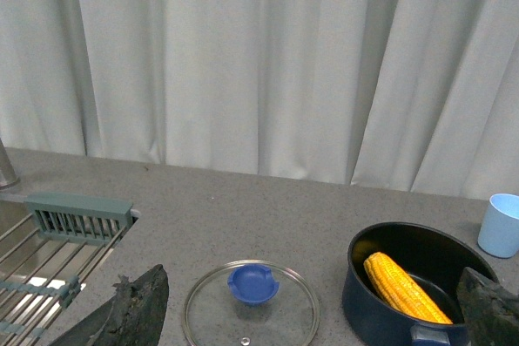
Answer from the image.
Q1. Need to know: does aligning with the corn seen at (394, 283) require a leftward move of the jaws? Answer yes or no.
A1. no

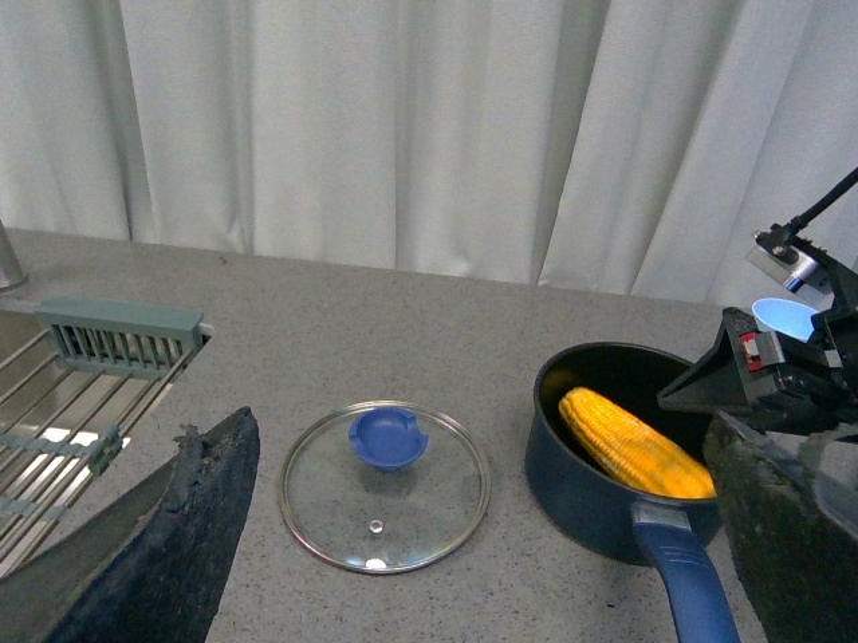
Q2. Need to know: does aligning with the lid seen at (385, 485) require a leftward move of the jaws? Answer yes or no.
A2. yes

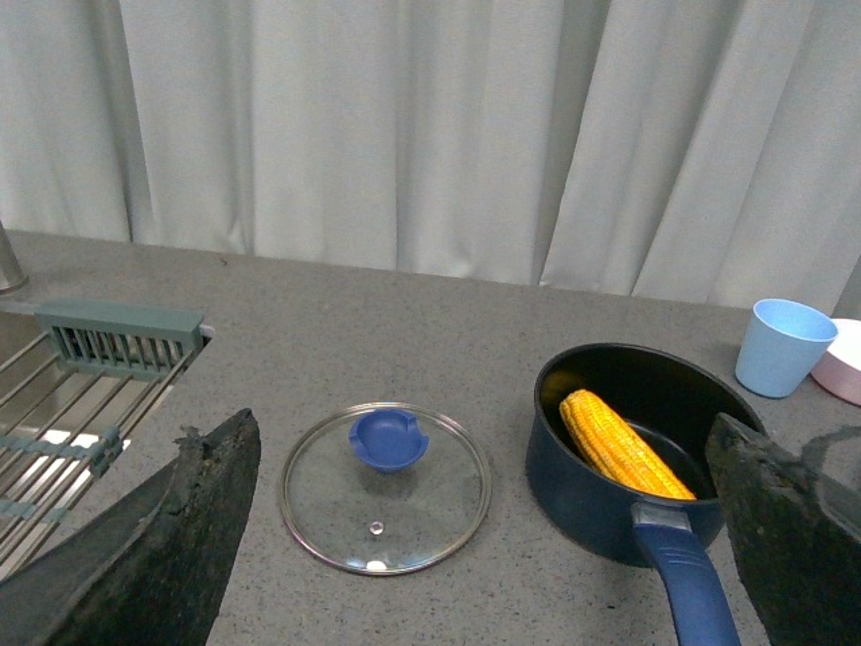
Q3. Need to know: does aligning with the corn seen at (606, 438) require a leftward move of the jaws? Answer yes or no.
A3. no

